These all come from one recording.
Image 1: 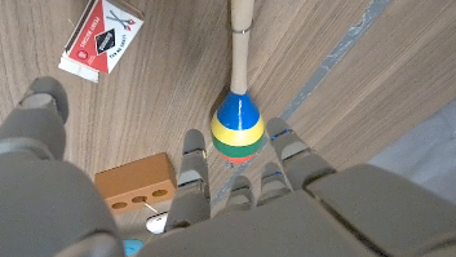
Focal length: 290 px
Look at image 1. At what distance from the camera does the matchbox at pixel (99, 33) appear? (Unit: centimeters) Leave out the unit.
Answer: 19.8
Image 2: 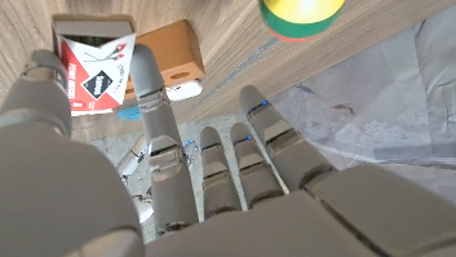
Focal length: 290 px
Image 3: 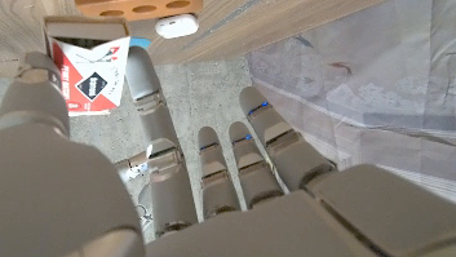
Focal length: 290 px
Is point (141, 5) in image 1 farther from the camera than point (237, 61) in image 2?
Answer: nope
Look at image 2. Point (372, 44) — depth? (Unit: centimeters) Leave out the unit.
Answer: 56.2
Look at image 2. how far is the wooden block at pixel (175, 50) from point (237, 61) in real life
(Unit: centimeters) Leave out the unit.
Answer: 18.1
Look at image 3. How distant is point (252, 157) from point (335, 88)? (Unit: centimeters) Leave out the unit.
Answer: 53.3
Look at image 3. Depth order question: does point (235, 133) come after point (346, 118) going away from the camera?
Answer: nope
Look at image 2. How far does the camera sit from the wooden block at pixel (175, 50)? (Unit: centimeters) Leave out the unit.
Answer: 26.5
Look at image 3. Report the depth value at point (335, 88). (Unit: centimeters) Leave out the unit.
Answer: 63.4
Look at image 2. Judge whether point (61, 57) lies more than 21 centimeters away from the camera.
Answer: nope
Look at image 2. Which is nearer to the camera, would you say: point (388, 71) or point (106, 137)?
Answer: point (388, 71)
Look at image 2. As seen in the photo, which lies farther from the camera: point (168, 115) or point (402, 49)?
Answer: point (402, 49)
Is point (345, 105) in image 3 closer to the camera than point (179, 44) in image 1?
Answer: nope
